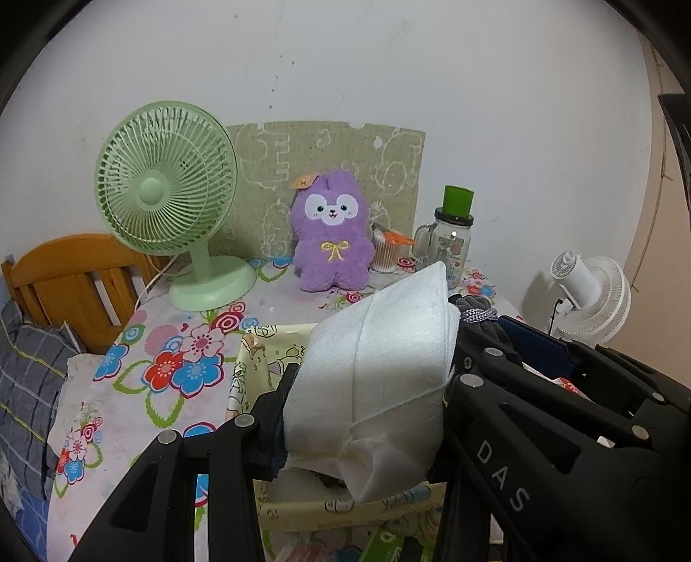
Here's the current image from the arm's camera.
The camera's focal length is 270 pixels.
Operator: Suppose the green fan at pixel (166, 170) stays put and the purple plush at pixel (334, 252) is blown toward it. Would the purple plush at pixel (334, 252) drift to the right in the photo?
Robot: No
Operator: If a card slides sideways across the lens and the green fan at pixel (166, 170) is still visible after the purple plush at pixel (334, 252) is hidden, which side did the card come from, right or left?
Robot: Right
